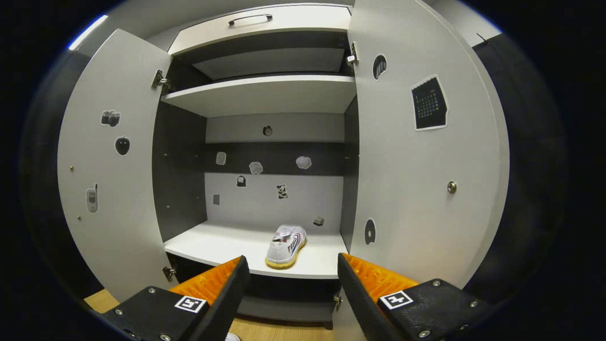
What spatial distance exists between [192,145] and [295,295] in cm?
61.8

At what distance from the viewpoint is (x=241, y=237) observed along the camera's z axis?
47.5cm

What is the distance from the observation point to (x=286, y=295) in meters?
0.42

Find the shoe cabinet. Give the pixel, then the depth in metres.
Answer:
(265,192), 0.590 metres

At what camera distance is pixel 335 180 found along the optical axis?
579 mm

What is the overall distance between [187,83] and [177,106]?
0.323 feet

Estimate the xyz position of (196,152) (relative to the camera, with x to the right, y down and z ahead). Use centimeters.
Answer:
(-35.4, -6.9, 53.5)

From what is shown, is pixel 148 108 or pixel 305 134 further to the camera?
pixel 305 134

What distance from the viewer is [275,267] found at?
32.5cm

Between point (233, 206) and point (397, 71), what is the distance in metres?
0.62

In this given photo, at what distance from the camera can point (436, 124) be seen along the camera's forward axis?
0.332 ft

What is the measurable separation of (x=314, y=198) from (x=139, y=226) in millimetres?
509

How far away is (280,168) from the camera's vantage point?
584mm

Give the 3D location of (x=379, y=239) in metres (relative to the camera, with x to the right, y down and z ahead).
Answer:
(0.096, 0.094, 0.195)

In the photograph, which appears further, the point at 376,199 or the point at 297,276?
the point at 297,276

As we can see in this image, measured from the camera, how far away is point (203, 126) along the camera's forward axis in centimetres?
55.8

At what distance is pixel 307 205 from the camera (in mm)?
587

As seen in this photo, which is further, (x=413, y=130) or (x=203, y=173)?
(x=203, y=173)
